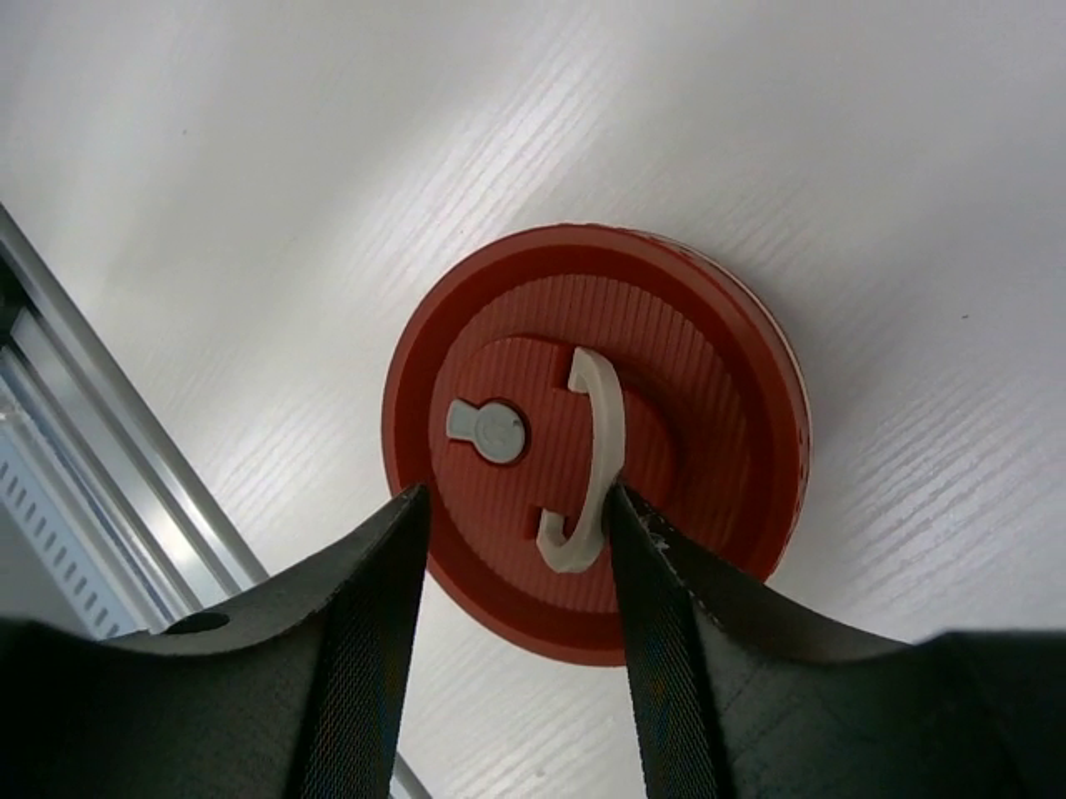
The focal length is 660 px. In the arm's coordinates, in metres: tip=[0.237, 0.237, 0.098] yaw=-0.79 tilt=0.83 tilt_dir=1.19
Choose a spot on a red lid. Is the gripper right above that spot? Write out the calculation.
Red lid: at (712, 387)
Going straight down, the gripper lands at: (551, 473)
Offset right in the image ≈ 0.039 m
Offset up in the image ≈ 0.024 m
Image right, in the arm's axes = (cos(yaw), sin(yaw)) = (cos(-0.79), sin(-0.79)) = (0.704, -0.710)
Image up, in the arm's axes = (-sin(yaw), cos(yaw)) = (0.710, 0.704)
Move = offset right × image right + offset up × image up = 0.039 × (0.704, -0.710) + 0.024 × (0.710, 0.704) = (0.044, -0.011) m
Goal = tip + move = (0.237, 0.237) + (0.044, -0.011) = (0.281, 0.226) m
Length of the move = √(0.044² + (-0.011)²) = 0.045 m
Lined up (within 0.02 m)? 0.045 ≥ 0.02, so no
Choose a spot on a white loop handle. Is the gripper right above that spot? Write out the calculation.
White loop handle: at (593, 378)
Going straight down, the gripper lands at: (551, 473)
Offset right in the image ≈ 0.013 m
Offset up in the image ≈ 0.026 m
Image right, in the arm's axes = (cos(yaw), sin(yaw)) = (cos(-0.79), sin(-0.79)) = (0.704, -0.710)
Image up, in the arm's axes = (-sin(yaw), cos(yaw)) = (0.710, 0.704)
Move = offset right × image right + offset up × image up = 0.013 × (0.704, -0.710) + 0.026 × (0.710, 0.704) = (0.028, 0.009) m
Goal = tip + move = (0.237, 0.237) + (0.028, 0.009) = (0.265, 0.246) m
Length of the move = √(0.028² + 0.009²) = 0.029 m
Lined up (within 0.02 m)? 0.029 ≥ 0.02, so no
